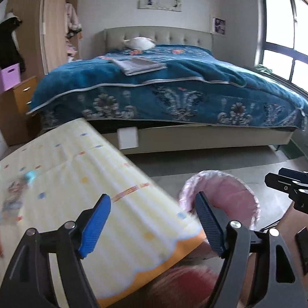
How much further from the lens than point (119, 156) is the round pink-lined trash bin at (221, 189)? 16.3 centimeters
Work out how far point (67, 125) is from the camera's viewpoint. 41.9 centimeters
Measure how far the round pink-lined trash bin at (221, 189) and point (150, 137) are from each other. 39.6 centimeters
